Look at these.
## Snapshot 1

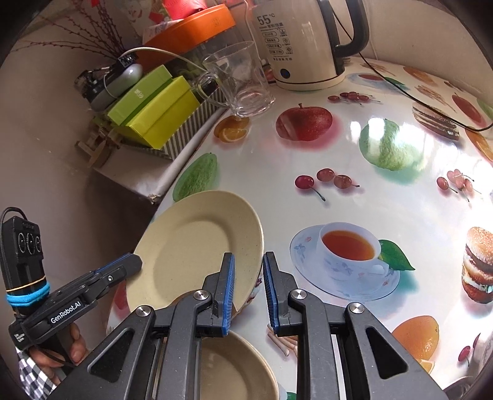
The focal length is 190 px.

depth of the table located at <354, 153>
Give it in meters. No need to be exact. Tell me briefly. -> The camera is 0.19 m from the table located at <354, 153>.
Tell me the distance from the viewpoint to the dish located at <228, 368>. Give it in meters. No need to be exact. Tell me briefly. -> The camera is 0.13 m from the dish located at <228, 368>.
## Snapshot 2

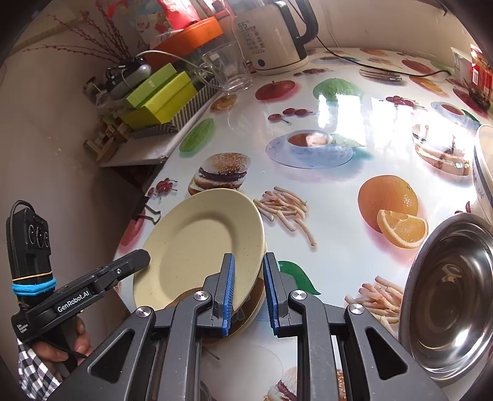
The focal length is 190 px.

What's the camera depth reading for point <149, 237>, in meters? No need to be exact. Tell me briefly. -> Close to 0.19 m.
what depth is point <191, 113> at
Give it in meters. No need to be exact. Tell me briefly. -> It's 0.41 m away.
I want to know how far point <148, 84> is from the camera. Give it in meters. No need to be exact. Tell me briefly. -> Estimated at 0.35 m.
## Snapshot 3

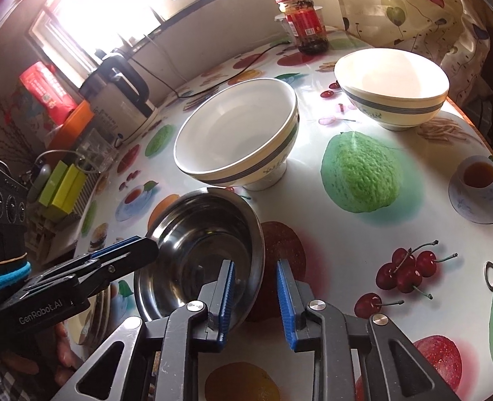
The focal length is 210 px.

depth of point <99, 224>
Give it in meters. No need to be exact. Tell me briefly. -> Depth: 0.35 m.
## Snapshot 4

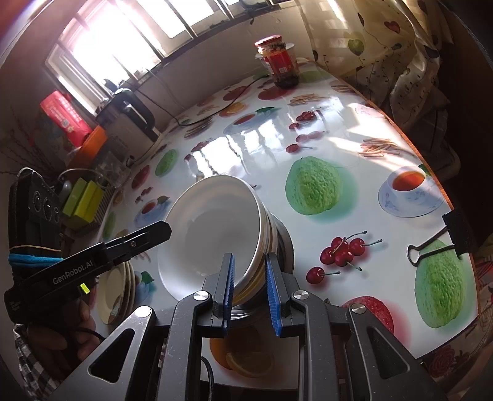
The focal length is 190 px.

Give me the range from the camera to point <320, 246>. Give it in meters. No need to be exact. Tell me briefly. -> About 0.19 m.
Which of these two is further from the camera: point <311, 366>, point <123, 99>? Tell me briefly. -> It's point <123, 99>.
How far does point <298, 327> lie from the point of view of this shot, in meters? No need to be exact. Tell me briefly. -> Close to 0.06 m.
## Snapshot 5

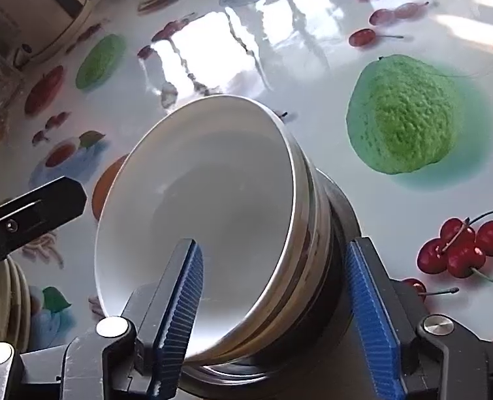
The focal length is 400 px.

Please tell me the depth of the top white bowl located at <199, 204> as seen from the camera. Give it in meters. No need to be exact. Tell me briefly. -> It's 0.17 m away.
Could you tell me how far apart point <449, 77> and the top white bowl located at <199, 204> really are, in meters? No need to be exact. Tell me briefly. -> It comes to 0.17 m.
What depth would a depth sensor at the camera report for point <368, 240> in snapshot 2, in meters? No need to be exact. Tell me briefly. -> Its depth is about 0.14 m.
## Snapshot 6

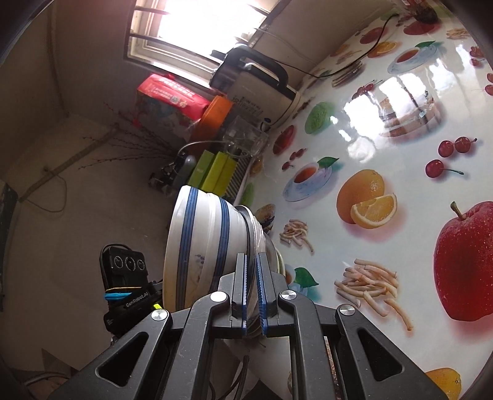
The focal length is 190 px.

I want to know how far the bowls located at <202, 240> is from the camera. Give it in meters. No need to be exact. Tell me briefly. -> About 0.12 m from the camera.
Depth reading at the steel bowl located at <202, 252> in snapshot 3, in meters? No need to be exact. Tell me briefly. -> About 0.18 m.
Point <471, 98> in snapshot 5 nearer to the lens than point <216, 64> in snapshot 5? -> yes
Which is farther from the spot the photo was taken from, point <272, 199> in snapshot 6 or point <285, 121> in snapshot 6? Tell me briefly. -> My answer is point <285, 121> in snapshot 6.
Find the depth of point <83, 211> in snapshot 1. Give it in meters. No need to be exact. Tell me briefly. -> Looks like 0.68 m.
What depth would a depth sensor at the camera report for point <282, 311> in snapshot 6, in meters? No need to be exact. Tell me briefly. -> Looks like 0.07 m.
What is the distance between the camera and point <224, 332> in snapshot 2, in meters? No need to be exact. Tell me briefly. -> Roughly 0.07 m from the viewpoint.
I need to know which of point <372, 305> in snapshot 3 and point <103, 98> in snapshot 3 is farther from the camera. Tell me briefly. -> Point <103, 98> in snapshot 3 is the more distant one.
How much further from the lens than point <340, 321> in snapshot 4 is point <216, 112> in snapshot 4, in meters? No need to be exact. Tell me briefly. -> Close to 0.42 m.
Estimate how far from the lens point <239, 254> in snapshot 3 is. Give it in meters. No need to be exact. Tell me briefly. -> The depth is 0.16 m.
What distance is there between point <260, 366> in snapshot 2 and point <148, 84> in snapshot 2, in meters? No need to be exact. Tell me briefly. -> Straight line: 0.56 m.
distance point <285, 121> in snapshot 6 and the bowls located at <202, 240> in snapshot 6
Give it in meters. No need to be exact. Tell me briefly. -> That's roughly 0.47 m.
